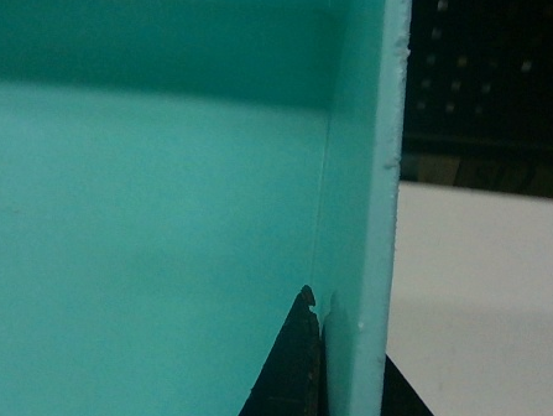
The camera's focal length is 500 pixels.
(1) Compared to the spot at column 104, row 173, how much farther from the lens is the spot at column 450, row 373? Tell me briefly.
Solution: Estimated 107 mm.
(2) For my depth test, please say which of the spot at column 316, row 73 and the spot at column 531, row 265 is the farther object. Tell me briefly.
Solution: The spot at column 531, row 265 is deeper.
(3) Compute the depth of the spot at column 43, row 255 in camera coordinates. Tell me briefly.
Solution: Around 179 mm.
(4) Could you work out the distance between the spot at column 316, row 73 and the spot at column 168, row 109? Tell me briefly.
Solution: It's about 57 mm.
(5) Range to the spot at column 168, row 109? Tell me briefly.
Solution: About 186 mm.
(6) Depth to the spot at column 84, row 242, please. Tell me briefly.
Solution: Depth: 179 mm.
